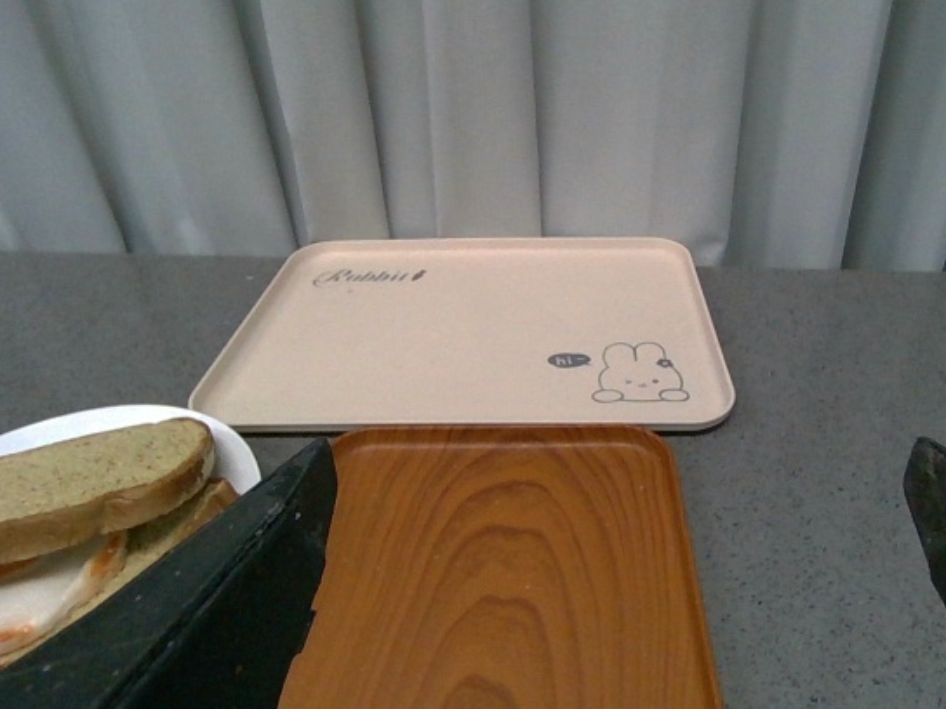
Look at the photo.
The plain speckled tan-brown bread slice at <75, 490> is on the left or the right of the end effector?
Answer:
left
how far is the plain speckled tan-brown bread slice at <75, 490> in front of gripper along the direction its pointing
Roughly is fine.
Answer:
6 inches
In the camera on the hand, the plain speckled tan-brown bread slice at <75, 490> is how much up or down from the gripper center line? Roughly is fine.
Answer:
7 inches down
